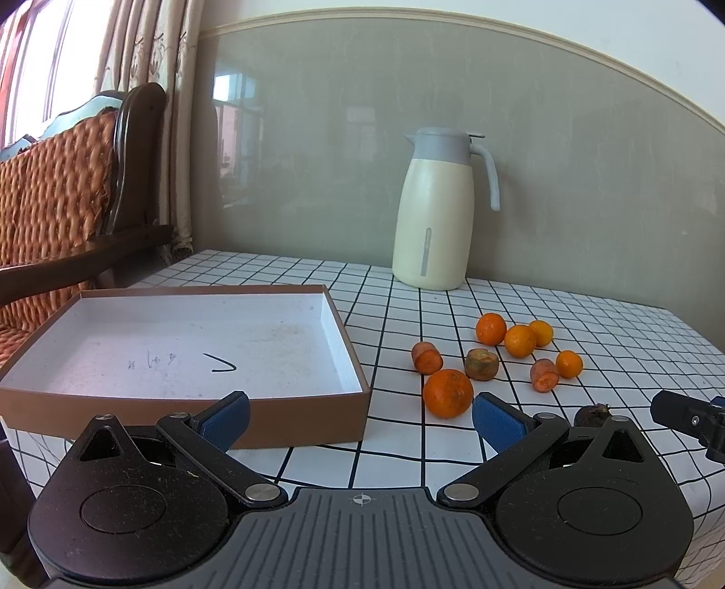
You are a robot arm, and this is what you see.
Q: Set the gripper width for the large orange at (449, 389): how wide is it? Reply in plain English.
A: My estimate is 42 millimeters.
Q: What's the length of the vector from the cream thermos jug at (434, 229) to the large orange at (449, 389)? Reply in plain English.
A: Straight line: 330 millimeters.
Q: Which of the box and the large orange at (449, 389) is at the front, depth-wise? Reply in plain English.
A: The large orange is closer.
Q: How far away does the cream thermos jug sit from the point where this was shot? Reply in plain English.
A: Roughly 524 millimeters.
